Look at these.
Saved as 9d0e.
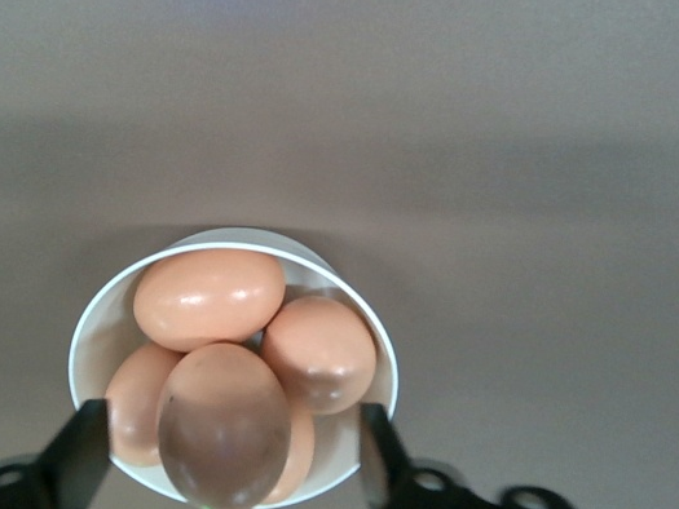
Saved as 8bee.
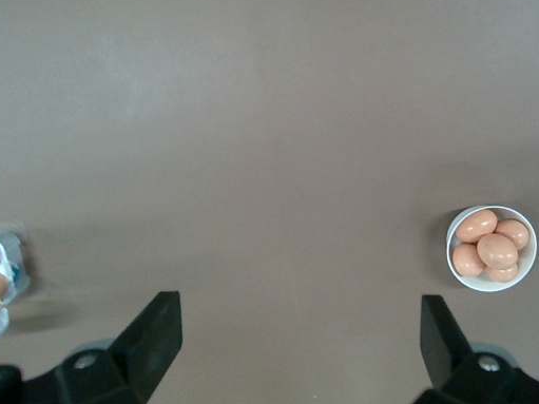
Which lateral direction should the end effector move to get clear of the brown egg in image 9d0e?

right

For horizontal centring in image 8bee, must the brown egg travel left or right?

left

